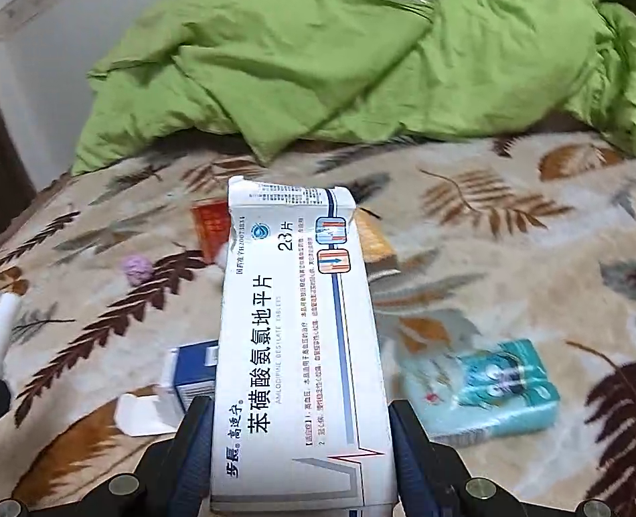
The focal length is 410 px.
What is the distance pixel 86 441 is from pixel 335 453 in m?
0.20

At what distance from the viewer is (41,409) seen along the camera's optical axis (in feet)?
0.79

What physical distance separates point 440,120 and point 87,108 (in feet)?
3.03

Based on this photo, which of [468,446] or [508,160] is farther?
[508,160]

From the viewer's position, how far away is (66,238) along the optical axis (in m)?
0.49

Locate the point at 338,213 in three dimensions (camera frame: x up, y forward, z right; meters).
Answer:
(0.017, 0.157, 0.008)

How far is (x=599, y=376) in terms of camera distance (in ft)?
0.64

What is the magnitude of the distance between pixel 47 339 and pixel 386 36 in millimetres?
573

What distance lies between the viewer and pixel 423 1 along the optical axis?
1.726 feet

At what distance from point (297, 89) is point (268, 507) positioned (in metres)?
0.54

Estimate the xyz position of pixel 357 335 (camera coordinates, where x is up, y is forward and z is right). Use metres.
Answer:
(-0.024, 0.126, 0.012)

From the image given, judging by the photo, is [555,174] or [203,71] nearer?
[555,174]

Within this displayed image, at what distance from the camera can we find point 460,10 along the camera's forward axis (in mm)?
542

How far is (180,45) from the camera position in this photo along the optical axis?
0.56 metres

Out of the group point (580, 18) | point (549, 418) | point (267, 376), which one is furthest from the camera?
point (580, 18)

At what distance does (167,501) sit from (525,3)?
2.364 feet

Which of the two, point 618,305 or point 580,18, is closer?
point 618,305

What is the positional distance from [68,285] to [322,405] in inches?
15.13

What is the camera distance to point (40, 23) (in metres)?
0.80

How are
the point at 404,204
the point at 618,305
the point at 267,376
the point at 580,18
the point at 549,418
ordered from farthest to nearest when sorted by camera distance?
the point at 580,18, the point at 404,204, the point at 618,305, the point at 549,418, the point at 267,376

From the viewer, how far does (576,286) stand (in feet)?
0.86

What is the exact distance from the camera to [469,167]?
460mm

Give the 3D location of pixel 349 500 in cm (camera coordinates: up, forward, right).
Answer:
(-6.1, 9.1, 0.9)
